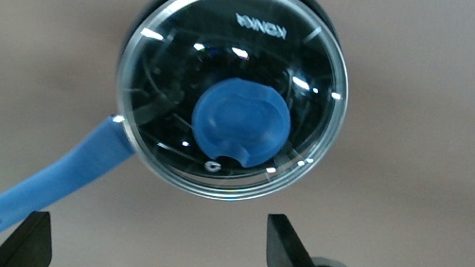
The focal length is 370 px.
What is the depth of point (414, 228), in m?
0.429
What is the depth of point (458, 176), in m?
0.410
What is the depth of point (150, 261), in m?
0.450
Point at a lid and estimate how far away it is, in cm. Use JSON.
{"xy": [232, 73], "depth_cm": 24.7}
